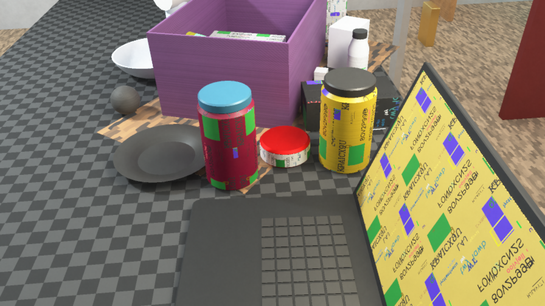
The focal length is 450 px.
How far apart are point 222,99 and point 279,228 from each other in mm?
193

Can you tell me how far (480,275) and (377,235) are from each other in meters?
0.196

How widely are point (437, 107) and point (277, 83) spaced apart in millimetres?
346

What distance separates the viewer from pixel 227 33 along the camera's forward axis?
3.325 ft

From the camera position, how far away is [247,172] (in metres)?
0.685

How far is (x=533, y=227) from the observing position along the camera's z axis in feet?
1.077

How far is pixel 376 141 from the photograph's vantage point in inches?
31.49

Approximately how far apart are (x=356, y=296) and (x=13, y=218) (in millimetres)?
505

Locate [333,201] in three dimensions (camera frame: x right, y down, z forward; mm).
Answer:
(88, 71, 655)

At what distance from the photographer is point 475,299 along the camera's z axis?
0.368 metres

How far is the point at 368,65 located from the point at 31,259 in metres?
0.794

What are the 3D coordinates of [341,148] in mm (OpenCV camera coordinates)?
(106, -7, 693)

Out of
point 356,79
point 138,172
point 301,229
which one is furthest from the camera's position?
point 138,172

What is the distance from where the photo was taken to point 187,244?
1.953ft

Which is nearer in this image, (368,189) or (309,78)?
(368,189)

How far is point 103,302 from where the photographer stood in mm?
539

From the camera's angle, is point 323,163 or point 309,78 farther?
point 309,78

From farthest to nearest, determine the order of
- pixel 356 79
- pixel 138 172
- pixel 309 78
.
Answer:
pixel 309 78, pixel 138 172, pixel 356 79

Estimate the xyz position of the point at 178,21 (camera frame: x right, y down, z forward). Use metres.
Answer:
(-0.188, -0.264, 0.902)

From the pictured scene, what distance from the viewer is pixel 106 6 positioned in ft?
4.919

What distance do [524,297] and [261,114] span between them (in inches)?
22.70

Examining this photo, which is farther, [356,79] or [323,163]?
[323,163]

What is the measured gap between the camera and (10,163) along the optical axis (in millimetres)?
778
